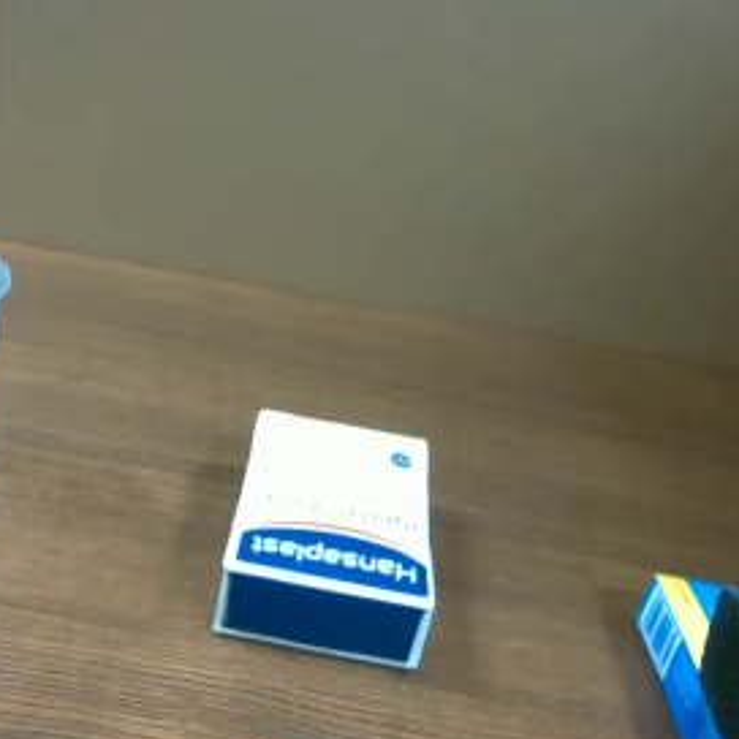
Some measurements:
Question: For a two-finger grasp, how wide is the blue lozenge box seen at [330, 580], in centimeters? Return JSON.
Answer: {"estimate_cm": 7.7}

Question: What's the depth to the blue lozenge box seen at [330, 580], in centimeters? Return JSON.
Answer: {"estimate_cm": 32.3}

